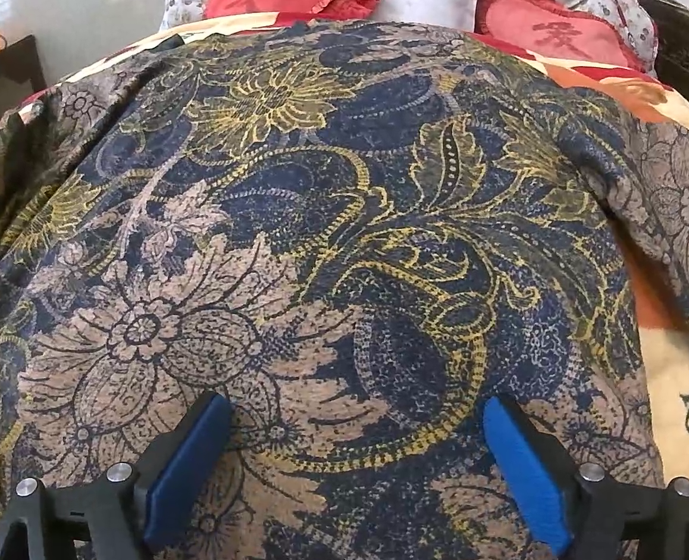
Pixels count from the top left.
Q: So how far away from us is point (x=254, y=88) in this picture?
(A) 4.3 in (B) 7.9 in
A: B
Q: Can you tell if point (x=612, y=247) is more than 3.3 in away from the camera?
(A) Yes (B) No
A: A
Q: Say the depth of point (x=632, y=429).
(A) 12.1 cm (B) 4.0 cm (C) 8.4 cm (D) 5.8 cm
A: C
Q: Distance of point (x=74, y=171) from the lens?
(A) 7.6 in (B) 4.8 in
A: A
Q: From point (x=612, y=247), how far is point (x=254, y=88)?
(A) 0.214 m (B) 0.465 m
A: A
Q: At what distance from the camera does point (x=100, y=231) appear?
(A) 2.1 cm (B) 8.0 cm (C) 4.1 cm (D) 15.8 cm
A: D
